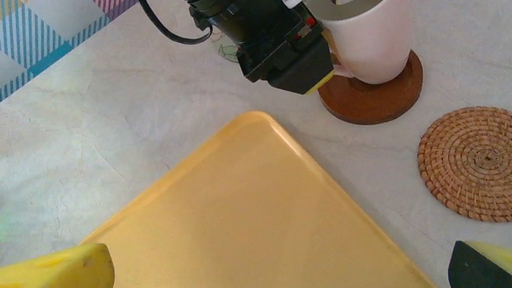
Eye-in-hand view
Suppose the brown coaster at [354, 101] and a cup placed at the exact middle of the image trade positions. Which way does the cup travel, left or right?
right
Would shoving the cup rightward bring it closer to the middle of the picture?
no
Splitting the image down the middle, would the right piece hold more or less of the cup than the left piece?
more
